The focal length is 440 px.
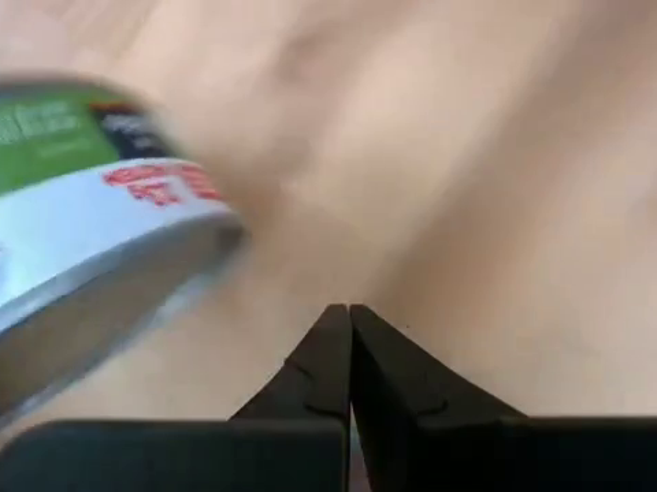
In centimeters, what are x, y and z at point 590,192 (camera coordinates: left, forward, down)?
(-6.9, 12.2, -1.4)

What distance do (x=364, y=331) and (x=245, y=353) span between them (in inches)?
2.22

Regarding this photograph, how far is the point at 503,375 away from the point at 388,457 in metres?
0.073

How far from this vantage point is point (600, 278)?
4.91 inches

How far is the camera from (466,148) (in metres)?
0.121

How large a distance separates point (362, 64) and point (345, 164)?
0.027 meters

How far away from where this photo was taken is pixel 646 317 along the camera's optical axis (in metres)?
0.126

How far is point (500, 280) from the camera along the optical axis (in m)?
0.126

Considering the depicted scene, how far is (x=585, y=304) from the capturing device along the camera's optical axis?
126 millimetres

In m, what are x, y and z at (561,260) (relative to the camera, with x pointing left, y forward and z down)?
(-0.063, 0.124, 0.004)

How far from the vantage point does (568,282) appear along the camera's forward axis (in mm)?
125

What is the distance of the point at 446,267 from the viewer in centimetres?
12.6

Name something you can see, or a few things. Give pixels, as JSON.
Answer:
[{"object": "green-and-white tin", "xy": [22, 234]}]

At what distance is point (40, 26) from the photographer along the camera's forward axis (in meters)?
0.119

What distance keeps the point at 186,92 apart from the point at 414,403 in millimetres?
102
